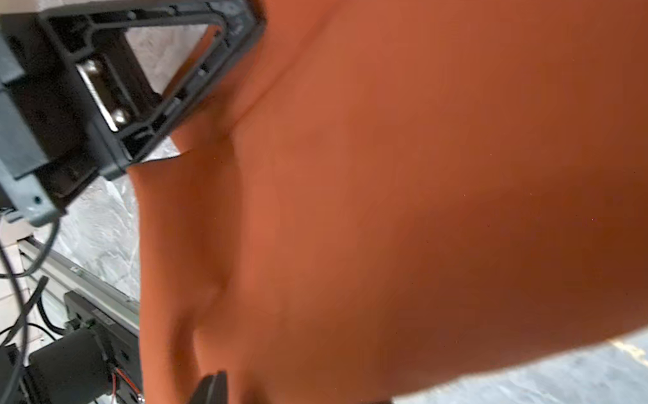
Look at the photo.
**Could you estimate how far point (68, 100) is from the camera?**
Point (68, 100) sits about 6 in away.

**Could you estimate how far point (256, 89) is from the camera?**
Point (256, 89) sits about 7 in away.

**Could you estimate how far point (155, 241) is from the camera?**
Point (155, 241) sits about 7 in away.

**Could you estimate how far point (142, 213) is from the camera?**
Point (142, 213) sits about 7 in away.

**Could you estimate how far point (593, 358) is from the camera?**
Point (593, 358) sits about 5 in away.

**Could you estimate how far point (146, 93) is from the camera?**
Point (146, 93) sits about 7 in away.

